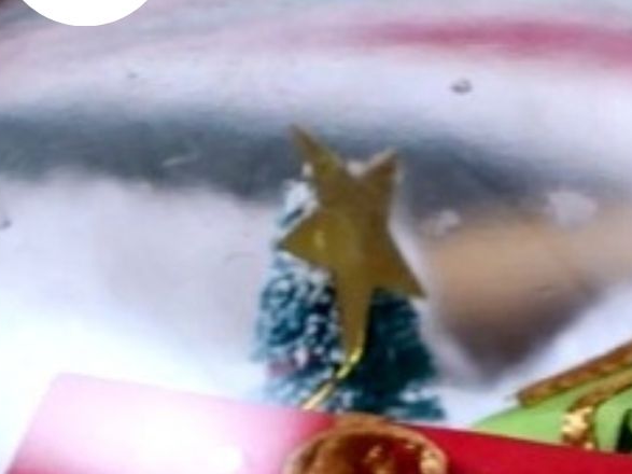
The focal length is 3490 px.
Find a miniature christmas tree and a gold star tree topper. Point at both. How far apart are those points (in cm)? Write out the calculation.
Miniature christmas tree: at (342, 297), depth: about 21.9 cm
Gold star tree topper: at (351, 235), depth: about 22.0 cm
Gap across the image: about 0.4 cm
Depth gap = 22.0 - 21.9 = 0.1 cm
Total distance = sqrt(gap across the image^2 + depth gap^2) = sqrt(0.4^2 + 0.1^2) = 0.4 cm
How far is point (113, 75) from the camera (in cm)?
22.6
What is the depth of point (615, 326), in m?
0.23
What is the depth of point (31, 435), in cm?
21.0
